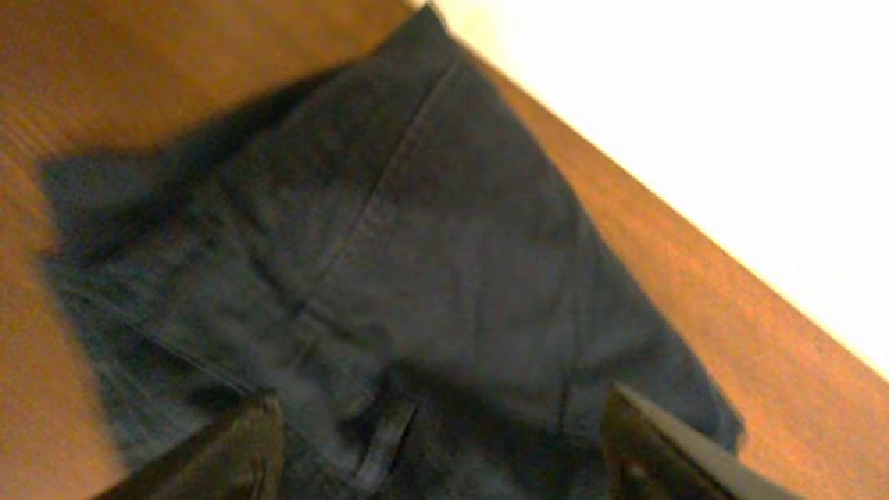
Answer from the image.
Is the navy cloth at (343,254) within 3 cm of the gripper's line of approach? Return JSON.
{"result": false}

